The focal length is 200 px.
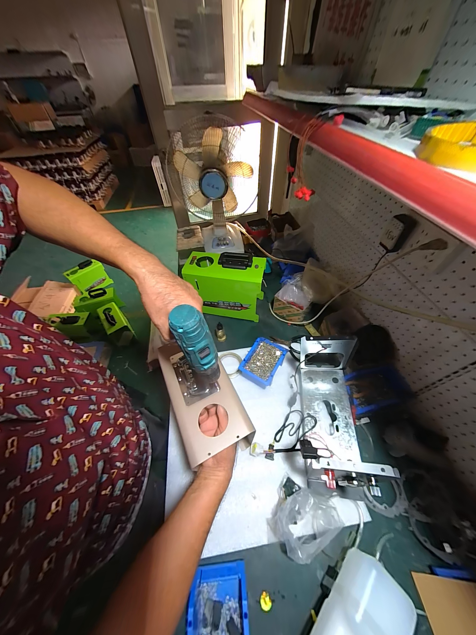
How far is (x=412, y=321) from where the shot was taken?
58.9 cm

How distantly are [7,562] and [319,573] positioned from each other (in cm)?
61.5

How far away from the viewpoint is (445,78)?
0.45 metres

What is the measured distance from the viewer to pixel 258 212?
178.4 centimetres

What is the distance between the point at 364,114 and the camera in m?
0.37

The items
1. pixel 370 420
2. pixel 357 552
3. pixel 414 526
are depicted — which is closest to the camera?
pixel 357 552

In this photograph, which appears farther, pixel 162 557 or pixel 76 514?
pixel 162 557

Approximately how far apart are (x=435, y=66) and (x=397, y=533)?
108.9 cm

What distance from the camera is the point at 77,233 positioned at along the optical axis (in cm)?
27.9

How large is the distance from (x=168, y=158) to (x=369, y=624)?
1.78 meters

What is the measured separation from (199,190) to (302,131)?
61.1 cm

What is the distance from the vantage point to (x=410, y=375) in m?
0.62

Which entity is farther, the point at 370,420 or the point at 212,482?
the point at 370,420

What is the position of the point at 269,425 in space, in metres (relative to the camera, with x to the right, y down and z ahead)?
(0.099, 0.340, 0.639)

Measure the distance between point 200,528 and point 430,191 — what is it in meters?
0.56

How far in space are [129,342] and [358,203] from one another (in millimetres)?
1738

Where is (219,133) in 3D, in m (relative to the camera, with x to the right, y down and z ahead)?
(-0.073, -0.732, 0.805)

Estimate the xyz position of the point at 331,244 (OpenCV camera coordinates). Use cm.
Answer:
(42.8, -33.5, 93.2)

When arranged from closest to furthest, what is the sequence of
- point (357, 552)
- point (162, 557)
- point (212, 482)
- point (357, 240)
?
point (162, 557) < point (212, 482) < point (357, 552) < point (357, 240)

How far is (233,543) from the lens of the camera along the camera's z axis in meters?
0.48

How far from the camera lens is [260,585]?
45.2cm

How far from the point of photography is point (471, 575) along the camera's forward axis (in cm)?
39.8

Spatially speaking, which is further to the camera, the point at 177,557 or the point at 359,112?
the point at 359,112
